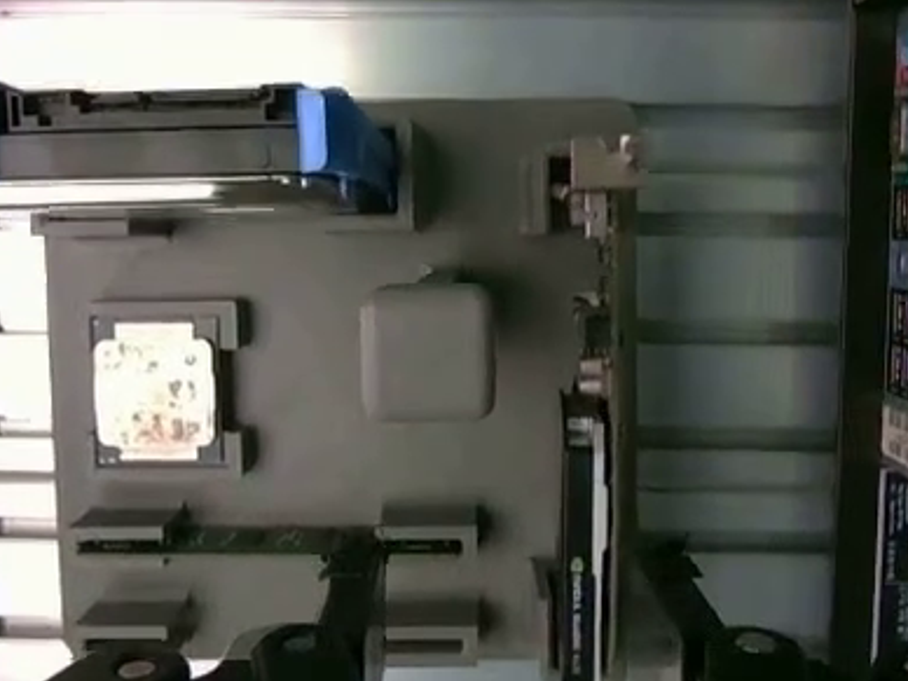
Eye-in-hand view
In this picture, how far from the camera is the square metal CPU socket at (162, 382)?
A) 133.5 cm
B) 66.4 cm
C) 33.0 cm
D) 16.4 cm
C) 33.0 cm
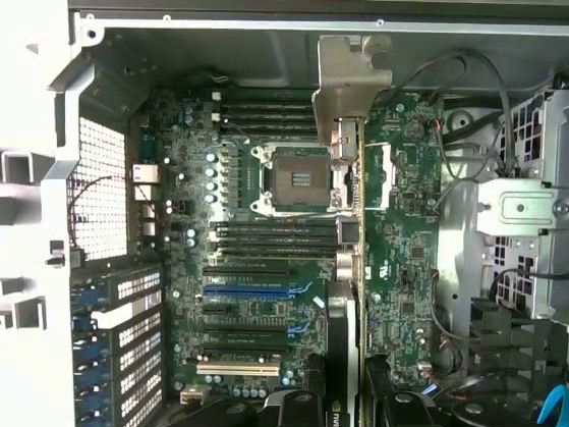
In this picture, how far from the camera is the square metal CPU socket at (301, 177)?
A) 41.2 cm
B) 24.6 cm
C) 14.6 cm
A) 41.2 cm
